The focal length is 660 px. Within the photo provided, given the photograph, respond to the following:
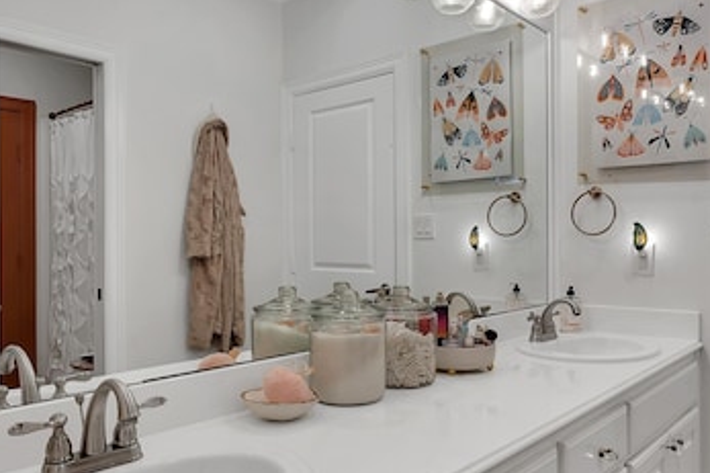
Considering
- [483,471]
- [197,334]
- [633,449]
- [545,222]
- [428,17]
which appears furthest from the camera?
[545,222]

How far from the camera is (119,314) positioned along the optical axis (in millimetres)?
1260

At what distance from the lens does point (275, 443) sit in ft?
3.91

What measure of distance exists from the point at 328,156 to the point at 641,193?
1.26m

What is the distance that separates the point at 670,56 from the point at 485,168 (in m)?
0.72

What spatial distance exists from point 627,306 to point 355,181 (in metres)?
1.21

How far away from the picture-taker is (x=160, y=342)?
1319 millimetres

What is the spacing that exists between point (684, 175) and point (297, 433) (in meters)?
1.68

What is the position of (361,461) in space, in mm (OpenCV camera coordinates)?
(10, 370, 1083)

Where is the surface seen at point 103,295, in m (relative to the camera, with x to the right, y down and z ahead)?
(-0.47, 0.11, 1.23)

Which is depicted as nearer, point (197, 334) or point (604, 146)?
point (197, 334)

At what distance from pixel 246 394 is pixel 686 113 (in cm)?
174

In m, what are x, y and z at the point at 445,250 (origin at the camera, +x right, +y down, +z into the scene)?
(0.29, 0.05, 2.12)

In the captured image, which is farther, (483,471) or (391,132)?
(391,132)

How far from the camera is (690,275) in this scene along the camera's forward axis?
2.24 meters

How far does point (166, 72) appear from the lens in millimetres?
1335

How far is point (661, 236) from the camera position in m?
2.29

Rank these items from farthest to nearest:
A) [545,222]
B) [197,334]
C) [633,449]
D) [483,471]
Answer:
[545,222]
[633,449]
[197,334]
[483,471]

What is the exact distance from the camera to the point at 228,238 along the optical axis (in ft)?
4.76

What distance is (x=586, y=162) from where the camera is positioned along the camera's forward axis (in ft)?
7.98

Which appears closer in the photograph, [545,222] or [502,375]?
[502,375]

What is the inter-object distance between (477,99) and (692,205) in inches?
32.0

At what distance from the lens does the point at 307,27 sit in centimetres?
162
